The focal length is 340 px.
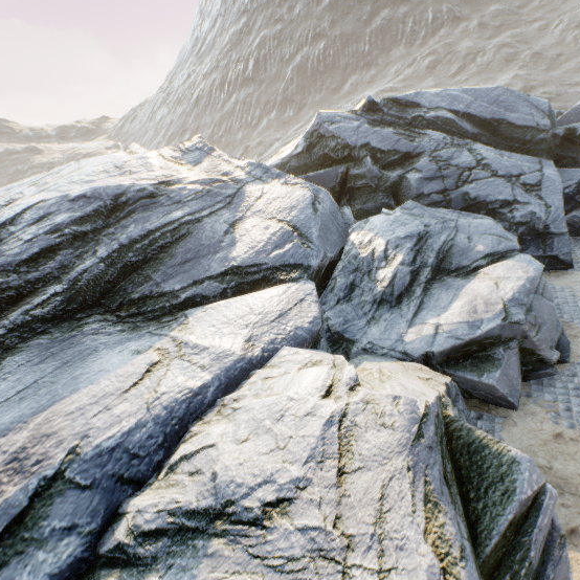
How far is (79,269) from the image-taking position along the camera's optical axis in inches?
360

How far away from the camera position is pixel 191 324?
785 centimetres

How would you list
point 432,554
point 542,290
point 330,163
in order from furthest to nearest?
point 330,163, point 542,290, point 432,554

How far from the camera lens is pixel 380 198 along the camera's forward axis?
1507cm

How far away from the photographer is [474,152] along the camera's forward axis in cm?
1439

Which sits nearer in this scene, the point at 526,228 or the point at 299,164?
the point at 526,228

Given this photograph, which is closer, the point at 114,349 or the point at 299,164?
the point at 114,349

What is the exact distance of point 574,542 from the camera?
505 cm

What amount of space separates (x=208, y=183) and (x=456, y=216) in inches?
344

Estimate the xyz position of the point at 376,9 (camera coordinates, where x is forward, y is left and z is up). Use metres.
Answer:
(72.82, -18.89, 60.60)

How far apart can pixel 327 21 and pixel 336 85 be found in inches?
692

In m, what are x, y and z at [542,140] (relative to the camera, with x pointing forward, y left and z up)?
(15.00, -11.72, 6.89)

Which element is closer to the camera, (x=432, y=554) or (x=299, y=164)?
(x=432, y=554)

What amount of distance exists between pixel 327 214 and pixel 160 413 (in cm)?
809

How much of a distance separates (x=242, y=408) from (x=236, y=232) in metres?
6.32

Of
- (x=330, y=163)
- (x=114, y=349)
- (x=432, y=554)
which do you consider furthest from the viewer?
(x=330, y=163)

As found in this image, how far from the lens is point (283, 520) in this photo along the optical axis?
11.6ft

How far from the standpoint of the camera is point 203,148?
571 inches

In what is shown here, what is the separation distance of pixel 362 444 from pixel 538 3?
9109 cm

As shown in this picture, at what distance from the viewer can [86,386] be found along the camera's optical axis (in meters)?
6.48

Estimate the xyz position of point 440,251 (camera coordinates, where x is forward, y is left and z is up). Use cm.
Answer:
(998, -459, 116)

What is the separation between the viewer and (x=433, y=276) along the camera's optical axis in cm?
956

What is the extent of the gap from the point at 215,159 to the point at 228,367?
10.3 meters
